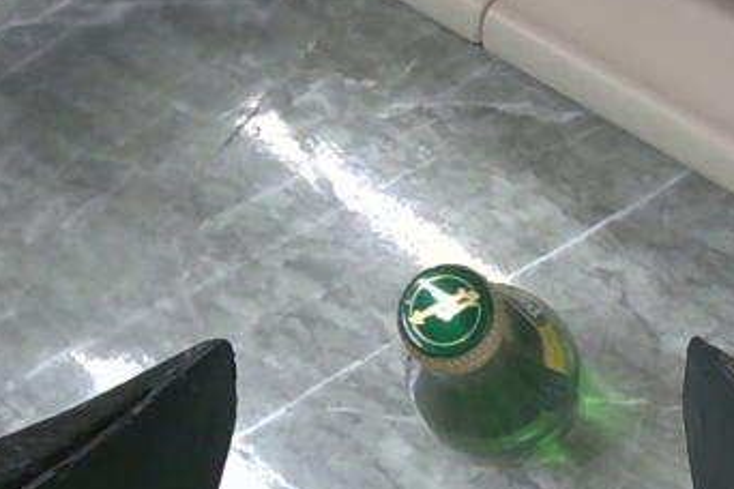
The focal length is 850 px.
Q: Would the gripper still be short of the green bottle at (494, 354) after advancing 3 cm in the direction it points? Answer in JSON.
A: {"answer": true}
